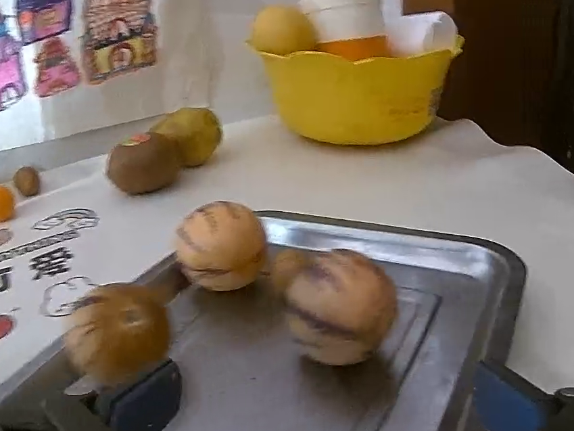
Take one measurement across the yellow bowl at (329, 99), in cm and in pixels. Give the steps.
Physical size: about 16.2 cm
Edge pixels: (274, 101), (442, 89)
Apparent size = sqrt((442 - 274)^2 + (101 - 89)^2) = 168 px
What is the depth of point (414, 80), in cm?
42.7
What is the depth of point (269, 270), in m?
0.299
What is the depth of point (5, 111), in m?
0.412
